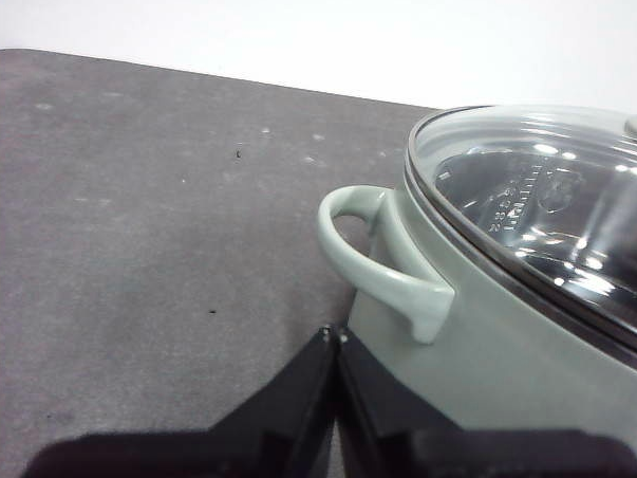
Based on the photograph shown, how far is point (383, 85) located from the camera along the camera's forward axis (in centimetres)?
76.6

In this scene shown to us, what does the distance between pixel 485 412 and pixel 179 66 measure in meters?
0.69

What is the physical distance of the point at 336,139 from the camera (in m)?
0.59

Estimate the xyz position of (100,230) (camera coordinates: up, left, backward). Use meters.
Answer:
(0.007, 0.160, -0.360)

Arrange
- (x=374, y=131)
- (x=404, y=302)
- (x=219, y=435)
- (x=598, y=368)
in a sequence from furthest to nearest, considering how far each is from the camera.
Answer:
(x=374, y=131), (x=404, y=302), (x=598, y=368), (x=219, y=435)

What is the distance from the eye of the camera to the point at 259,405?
0.09 m

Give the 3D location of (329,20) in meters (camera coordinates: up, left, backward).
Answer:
(0.319, -0.016, -0.706)

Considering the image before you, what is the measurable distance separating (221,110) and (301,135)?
10.9 centimetres

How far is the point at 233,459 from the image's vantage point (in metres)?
0.05

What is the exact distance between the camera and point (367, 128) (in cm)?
64.7

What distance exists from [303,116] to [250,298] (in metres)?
0.38

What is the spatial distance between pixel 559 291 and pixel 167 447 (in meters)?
0.12

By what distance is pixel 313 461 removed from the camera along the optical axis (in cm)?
9.3

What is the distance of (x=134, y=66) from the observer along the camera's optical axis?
0.69 meters

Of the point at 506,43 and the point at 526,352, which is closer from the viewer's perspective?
the point at 526,352

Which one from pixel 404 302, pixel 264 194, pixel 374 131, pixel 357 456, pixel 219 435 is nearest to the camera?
pixel 219 435

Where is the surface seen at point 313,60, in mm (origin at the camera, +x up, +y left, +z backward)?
(272, 8, -736)

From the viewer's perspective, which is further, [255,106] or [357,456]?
[255,106]

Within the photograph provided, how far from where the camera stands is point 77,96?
56.3 cm

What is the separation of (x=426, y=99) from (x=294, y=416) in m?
0.77

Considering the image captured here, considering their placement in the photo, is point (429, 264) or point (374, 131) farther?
point (374, 131)

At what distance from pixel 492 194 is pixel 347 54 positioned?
517 millimetres

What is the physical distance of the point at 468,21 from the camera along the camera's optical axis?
28.45 inches
